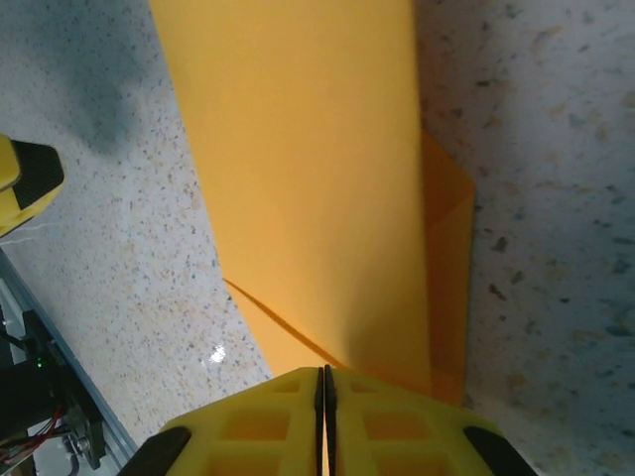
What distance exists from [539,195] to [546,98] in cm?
1.7

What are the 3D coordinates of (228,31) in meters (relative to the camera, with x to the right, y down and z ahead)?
(-0.025, -0.058, 0.107)

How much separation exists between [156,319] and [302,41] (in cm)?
16.8

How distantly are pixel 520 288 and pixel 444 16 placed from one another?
5.6 cm

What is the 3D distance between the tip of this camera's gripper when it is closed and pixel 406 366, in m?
0.020

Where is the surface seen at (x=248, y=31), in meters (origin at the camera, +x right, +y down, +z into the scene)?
(-0.018, -0.055, 0.101)

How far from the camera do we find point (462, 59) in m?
0.076

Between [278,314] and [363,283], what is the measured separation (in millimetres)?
43

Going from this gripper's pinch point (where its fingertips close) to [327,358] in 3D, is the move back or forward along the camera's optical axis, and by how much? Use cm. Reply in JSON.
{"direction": "forward", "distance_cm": 2.1}

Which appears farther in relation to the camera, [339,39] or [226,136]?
[226,136]

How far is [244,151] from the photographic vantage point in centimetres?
11.7

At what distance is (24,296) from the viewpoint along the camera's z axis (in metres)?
0.471

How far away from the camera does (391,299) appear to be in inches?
3.62

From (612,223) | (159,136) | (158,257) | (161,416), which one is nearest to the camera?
(612,223)

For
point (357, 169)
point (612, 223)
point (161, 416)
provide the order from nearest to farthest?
point (612, 223), point (357, 169), point (161, 416)

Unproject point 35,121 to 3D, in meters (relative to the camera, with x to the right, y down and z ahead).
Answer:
(-0.209, -0.089, 0.283)

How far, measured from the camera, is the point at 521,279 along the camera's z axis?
0.077 metres

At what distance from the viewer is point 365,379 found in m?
0.081

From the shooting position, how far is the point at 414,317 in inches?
3.53

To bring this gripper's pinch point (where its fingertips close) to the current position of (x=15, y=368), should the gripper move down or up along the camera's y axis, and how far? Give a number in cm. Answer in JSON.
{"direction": "down", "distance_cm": 8.6}

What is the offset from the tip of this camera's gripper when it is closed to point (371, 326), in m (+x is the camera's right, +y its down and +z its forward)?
(0.012, -0.013, 0.005)

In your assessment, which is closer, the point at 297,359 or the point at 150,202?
the point at 297,359

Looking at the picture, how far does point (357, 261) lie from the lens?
0.096 m

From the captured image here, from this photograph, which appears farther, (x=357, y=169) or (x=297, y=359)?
(x=297, y=359)

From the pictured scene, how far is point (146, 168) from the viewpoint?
0.580 feet

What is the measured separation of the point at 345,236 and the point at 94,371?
12.21 inches

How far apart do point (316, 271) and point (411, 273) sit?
1.18 inches
